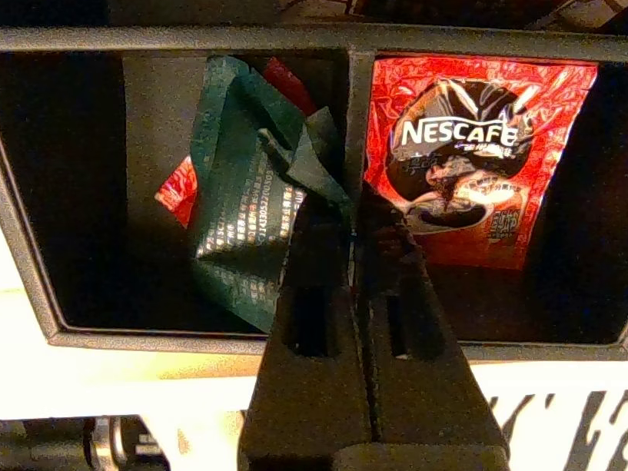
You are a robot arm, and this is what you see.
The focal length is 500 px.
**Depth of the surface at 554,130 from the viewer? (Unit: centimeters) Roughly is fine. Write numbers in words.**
seventeen centimetres

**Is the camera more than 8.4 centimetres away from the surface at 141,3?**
yep

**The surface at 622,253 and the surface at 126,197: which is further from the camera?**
the surface at 126,197

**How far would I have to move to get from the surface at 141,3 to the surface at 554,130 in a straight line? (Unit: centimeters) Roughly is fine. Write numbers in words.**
fifteen centimetres

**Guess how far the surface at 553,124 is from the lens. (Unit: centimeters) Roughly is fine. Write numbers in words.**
seventeen centimetres

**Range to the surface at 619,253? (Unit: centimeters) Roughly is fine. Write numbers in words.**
seventeen centimetres

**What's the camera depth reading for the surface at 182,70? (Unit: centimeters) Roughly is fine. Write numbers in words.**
nineteen centimetres

